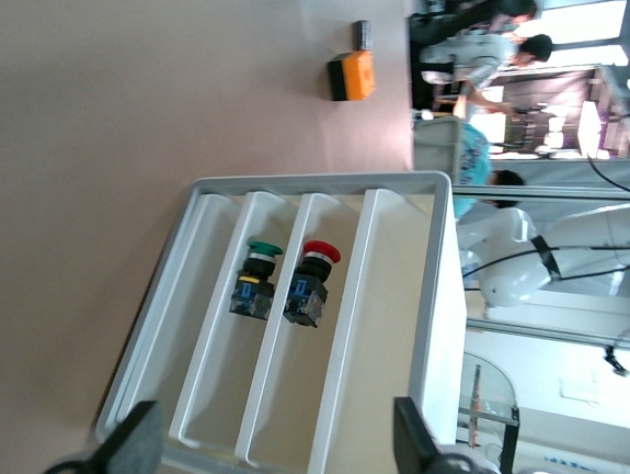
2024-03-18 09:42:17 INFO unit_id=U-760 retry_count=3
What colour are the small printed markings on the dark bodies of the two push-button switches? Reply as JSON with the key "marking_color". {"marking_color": "blue"}
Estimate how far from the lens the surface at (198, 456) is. 13.3 inches
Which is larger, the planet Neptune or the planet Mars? Neptune
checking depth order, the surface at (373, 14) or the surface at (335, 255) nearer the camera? the surface at (335, 255)
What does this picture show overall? A divided light-coloured tray holding a green-topped and a red-topped push-button switch sits on a table, with people and a white robot arm in the background.
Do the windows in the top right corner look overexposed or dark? Overexposed
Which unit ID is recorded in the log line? U-760
